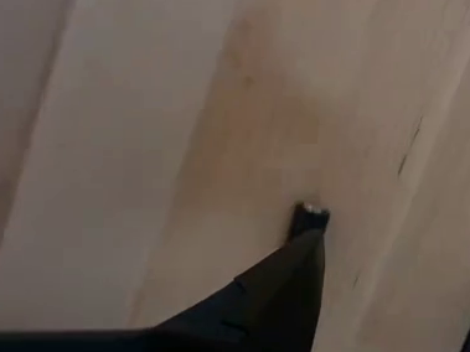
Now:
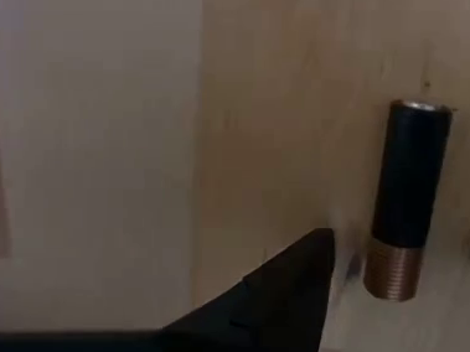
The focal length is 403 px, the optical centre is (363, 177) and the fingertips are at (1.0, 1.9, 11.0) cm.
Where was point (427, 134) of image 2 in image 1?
[314, 225]
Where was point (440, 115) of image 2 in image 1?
[324, 216]
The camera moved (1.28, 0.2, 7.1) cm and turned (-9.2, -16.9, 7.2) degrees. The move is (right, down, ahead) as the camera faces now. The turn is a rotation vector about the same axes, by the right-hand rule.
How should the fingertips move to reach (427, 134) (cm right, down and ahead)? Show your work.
Match in image 1: (314, 225)
Lens distortion: small
Without the rotation = (314, 225) rotated by (9.2, 16.9, -7.2) degrees = (436, 158)
Parallax in y = 158 - 134 = 24 px
Pixels from centre = 158 - 177 = -19 px
Depth = (focal length * move down - pixels from centre * move ahead) / parallax = (403 * 0.2 - (-19) * 7.1) / 24 = (80.6 - (-134.9)) / 24 = 215.5 / 24 = 9.0 cm
Right of the camera = (x - centre x) * depth / focal length = (427 - 363) * 9.0 / 403 = 1.4 cm
Down from the camera = (y - centre y) * depth / focal length = (134 - 177) * 9.0 / 403 = -1.0 cm
Offset = (right, down, depth) - fingertips = (1.4, -1.0, 9.0) - (1.0, 1.9, 11.0) = (0.4, -2.9, -2.0) cm
Between the fingers? no
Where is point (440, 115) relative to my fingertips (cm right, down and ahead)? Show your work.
Match in image 1: (324, 216)
Lens distortion: small
Without the rotation = (324, 216) rotated by (9.2, 16.9, -7.2) degrees = (445, 148)
Parallax in y = 148 - 115 = 33 px
Pixels from centre = 148 - 177 = -29 px
Depth = (focal length * move down - pixels from centre * move ahead) / parallax = (403 * 0.2 - (-29) * 7.1) / 33 = (80.6 - (-205.9)) / 33 = 286.5 / 33 = 8.7 cm
Right of the camera = (x - centre x) * depth / focal length = (440 - 363) * 8.7 / 403 = 1.7 cm
Down from the camera = (y - centre y) * depth / focal length = (115 - 177) * 8.7 / 403 = -1.3 cm
Offset = (right, down, depth) - fingertips = (1.7, -1.3, 8.7) - (1.0, 1.9, 11.0) = (0.7, -3.2, -2.3) cm
Between the fingers? no
